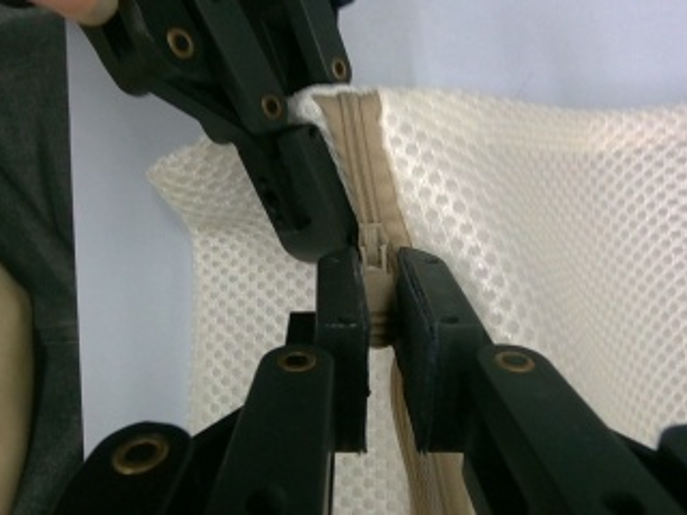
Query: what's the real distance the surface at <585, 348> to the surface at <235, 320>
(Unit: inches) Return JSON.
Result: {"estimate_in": 4}
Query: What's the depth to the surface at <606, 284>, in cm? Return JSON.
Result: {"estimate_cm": 15}
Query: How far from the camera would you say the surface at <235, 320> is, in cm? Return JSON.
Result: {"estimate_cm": 15}
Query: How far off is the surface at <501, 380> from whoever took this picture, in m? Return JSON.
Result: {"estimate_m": 0.06}
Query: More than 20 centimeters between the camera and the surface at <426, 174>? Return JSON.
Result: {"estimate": false}
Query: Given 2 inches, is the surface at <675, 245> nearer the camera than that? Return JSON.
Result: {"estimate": false}
